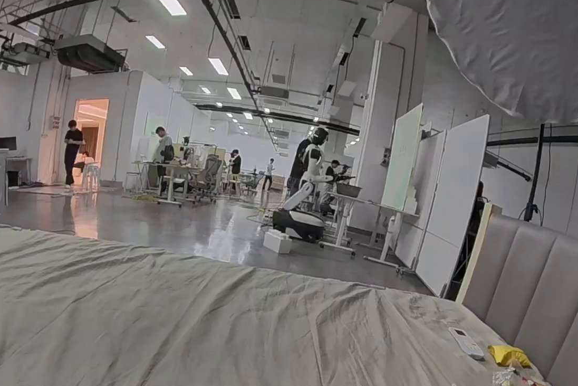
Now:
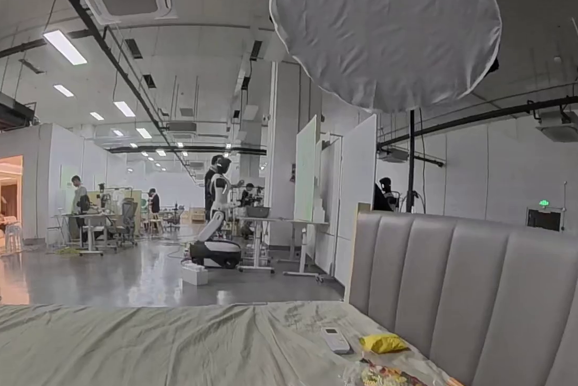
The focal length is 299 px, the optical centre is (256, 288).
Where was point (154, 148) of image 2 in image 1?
[242, 110]
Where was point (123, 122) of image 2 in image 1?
[214, 80]
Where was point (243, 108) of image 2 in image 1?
[340, 83]
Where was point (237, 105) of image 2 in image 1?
[332, 79]
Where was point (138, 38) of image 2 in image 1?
out of view
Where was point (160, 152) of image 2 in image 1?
[247, 115]
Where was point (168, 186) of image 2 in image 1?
[250, 150]
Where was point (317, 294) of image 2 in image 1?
[396, 286]
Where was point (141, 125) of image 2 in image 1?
[232, 85]
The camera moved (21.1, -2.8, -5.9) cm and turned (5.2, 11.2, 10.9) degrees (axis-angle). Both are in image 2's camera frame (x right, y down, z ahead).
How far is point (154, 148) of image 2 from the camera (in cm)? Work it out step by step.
Match in image 1: (242, 110)
Lens distortion: too large to triangulate
Depth by eye: about 654.7 cm
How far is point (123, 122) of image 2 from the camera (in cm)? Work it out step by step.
Match in image 1: (214, 80)
Lens distortion: too large to triangulate
Depth by eye: about 666.2 cm
